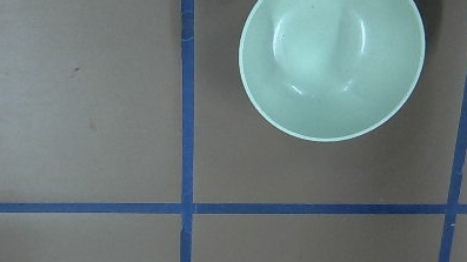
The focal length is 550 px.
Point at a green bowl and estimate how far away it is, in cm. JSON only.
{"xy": [332, 42], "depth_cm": 44.5}
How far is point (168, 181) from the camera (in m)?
0.486
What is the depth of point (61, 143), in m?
0.476
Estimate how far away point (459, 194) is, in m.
0.486
